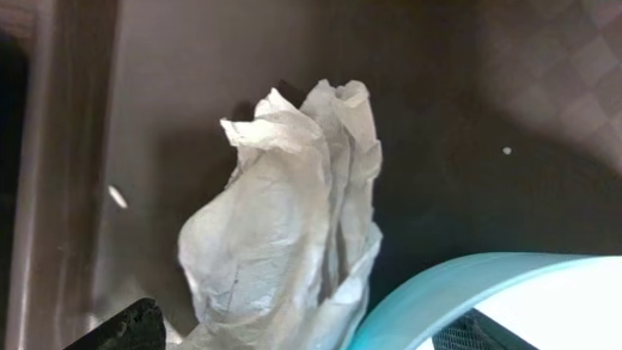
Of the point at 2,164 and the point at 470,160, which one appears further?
the point at 470,160

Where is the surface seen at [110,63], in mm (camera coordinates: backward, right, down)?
(-108, -57, -32)

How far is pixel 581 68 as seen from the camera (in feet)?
0.410

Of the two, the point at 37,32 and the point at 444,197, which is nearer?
the point at 37,32

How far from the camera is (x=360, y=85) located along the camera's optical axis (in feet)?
0.371

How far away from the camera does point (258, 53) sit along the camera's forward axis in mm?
113

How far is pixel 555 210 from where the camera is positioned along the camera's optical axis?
5.01 inches

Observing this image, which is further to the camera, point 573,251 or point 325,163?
point 573,251

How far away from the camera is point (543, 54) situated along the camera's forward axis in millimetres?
123

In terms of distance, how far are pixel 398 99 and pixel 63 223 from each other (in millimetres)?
104

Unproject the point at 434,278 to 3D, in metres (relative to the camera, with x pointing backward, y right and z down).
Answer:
(-0.110, 0.035, 0.029)

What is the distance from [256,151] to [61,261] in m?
0.064

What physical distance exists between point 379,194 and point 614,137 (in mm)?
79

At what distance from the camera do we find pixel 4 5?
0.105 metres

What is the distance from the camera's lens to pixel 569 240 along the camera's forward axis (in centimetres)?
12.8

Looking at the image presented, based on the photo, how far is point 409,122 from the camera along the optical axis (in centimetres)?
12.0

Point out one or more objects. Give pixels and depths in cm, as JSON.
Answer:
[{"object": "light blue bowl", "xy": [447, 288], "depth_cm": 9.8}, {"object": "brown serving tray", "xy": [209, 61], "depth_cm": 11.2}, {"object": "crumpled white tissue", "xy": [281, 240], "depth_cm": 9.9}]
